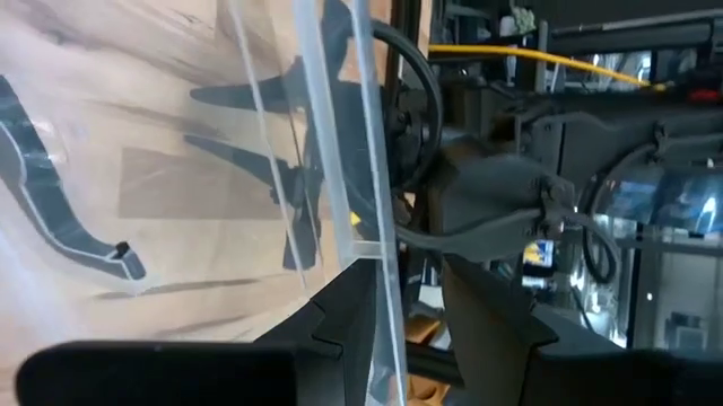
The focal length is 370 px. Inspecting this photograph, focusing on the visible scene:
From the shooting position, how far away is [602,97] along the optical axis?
285 millimetres

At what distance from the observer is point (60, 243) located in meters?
0.192

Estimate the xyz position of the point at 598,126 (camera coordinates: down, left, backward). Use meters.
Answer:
(-0.059, -0.173, -0.269)

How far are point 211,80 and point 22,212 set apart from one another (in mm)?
143

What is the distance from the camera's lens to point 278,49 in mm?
328

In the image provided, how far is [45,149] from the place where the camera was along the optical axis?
18.2cm

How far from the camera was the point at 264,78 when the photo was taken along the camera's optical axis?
1.039 ft

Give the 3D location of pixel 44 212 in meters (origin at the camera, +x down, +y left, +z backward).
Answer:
(0.003, 0.164, -0.185)

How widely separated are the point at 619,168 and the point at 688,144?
62mm

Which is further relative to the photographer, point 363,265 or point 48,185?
point 48,185

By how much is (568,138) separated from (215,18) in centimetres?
27.3

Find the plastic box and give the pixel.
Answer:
[379, 281]

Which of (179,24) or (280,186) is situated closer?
(179,24)

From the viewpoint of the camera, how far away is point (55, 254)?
0.624 ft

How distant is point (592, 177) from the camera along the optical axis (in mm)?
283

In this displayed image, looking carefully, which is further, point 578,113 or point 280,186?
point 280,186

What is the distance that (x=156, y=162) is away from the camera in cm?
23.6

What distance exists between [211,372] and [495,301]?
55 mm
